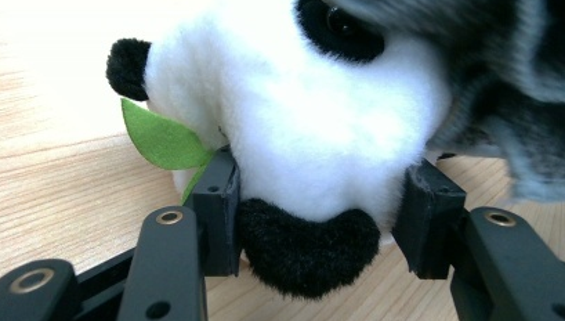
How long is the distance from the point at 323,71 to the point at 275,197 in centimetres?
3.4

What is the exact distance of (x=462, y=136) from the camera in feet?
0.295

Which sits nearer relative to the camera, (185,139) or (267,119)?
(267,119)

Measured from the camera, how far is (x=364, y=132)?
0.073 metres

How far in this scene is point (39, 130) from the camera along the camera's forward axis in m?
0.147

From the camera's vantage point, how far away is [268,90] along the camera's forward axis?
7.4 cm

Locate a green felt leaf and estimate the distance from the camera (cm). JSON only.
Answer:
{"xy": [162, 141], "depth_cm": 10.4}

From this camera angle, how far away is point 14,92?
0.512 feet

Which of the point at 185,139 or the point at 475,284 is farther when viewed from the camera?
the point at 185,139

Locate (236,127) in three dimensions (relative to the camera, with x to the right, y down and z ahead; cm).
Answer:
(-1.2, -0.9, 7.9)

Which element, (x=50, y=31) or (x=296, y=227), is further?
(x=50, y=31)

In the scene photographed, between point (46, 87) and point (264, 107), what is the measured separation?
0.511 feet

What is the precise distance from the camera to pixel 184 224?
6.5 cm

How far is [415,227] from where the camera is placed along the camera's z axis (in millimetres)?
74

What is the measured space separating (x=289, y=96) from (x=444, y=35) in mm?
46

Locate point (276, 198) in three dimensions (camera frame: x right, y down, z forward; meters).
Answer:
(-0.001, 0.010, 0.077)

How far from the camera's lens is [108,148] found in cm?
15.2

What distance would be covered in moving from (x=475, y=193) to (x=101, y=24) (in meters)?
0.297
